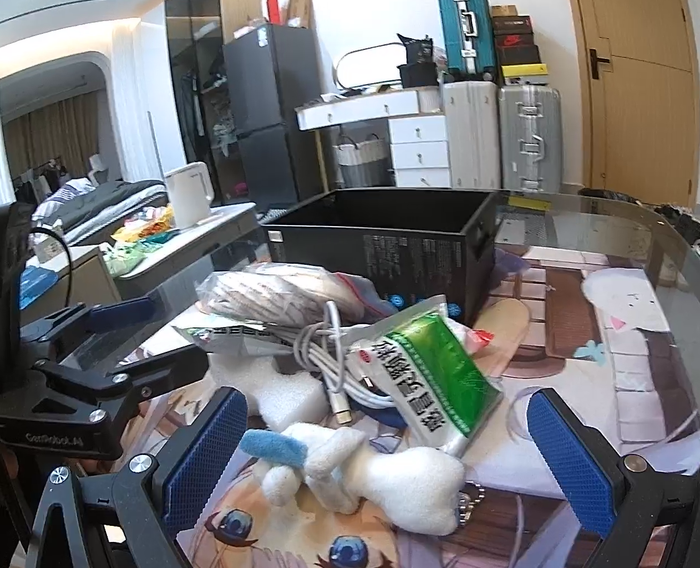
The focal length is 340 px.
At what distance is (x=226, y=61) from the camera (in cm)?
209.3

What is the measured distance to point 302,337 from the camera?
19.6 cm

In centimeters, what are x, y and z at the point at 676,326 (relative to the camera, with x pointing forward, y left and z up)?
(17.4, -25.6, -3.1)

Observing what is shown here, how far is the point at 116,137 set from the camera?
286.0cm

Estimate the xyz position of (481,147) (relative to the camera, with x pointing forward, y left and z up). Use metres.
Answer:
(1.686, -0.710, 0.773)

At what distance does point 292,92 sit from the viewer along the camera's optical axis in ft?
7.034

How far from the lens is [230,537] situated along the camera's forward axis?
121 mm

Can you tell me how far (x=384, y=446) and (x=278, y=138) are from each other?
7.887ft

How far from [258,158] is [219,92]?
76.3cm

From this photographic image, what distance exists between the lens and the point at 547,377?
17.6 cm

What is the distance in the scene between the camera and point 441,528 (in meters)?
0.104

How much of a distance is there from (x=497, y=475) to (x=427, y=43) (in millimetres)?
2106

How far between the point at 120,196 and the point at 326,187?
1.506m

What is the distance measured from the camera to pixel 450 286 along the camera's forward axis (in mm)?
213

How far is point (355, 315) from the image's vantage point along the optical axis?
0.205 m

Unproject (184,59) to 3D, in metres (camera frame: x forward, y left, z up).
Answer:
(2.290, 1.543, 1.997)

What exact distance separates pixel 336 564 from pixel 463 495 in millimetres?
65

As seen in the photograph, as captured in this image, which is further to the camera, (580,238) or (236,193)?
(236,193)

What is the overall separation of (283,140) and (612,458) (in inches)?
96.80

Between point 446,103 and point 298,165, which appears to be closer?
point 446,103

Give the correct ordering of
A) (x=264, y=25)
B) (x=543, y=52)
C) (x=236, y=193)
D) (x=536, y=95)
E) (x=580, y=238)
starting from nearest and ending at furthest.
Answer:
(x=580, y=238) → (x=536, y=95) → (x=543, y=52) → (x=264, y=25) → (x=236, y=193)

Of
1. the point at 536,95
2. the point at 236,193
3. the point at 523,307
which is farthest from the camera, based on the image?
the point at 236,193

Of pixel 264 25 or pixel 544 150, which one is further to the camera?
pixel 264 25
